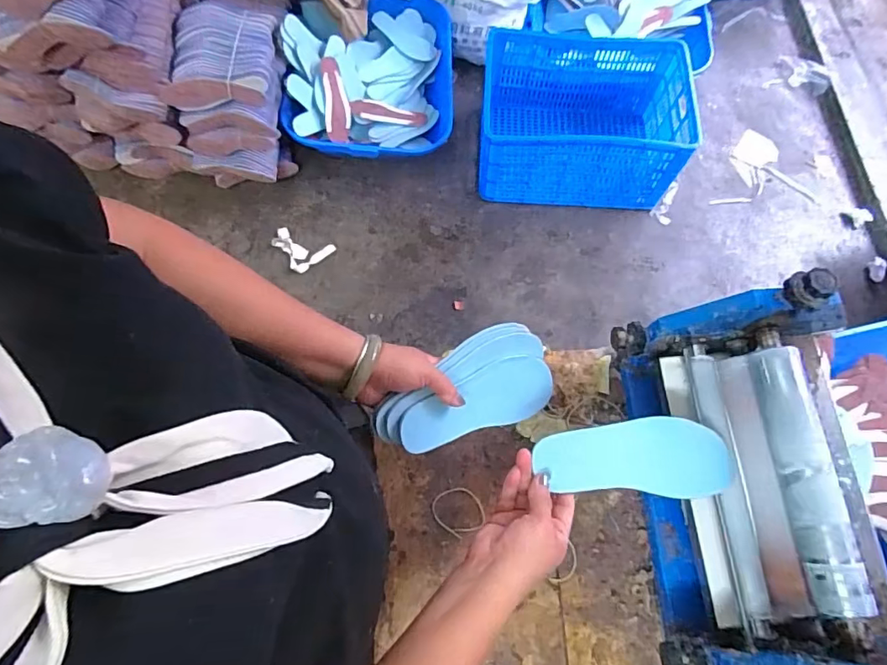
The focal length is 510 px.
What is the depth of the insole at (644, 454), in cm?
53.7
